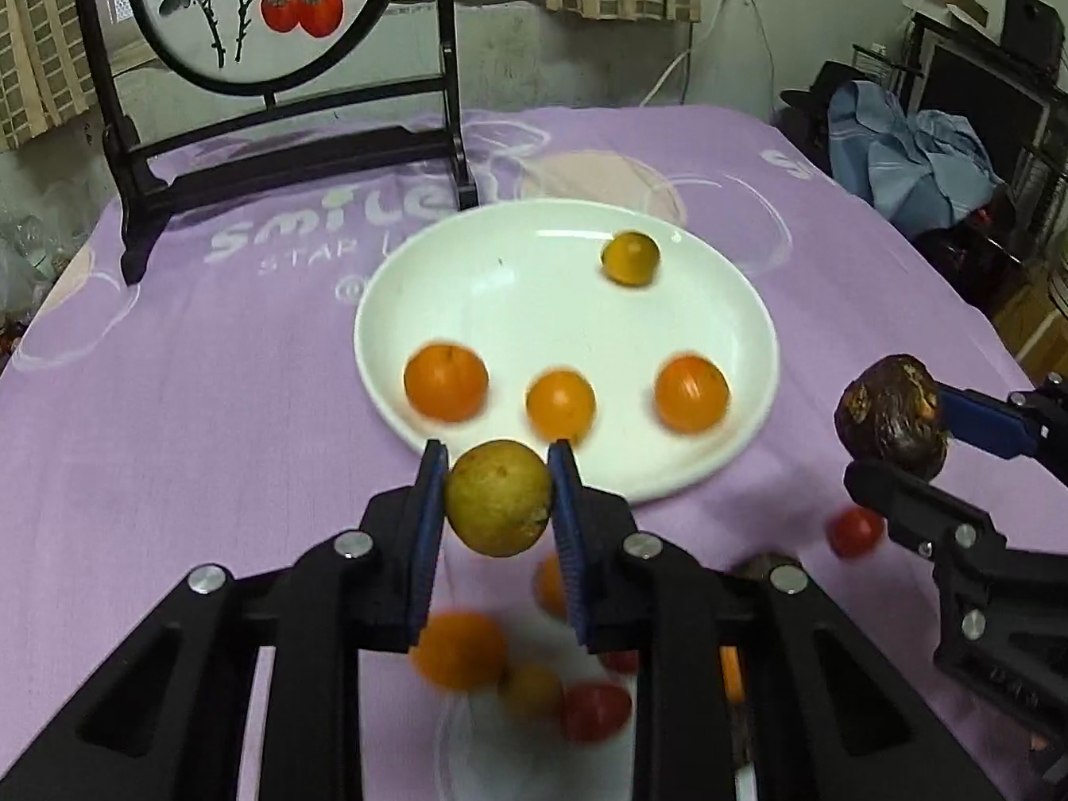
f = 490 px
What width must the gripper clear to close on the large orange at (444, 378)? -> Around 4.4 cm across.
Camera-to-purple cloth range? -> The purple cloth sits about 26.1 cm away.
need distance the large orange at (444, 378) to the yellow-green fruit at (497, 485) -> Approximately 14.4 cm.
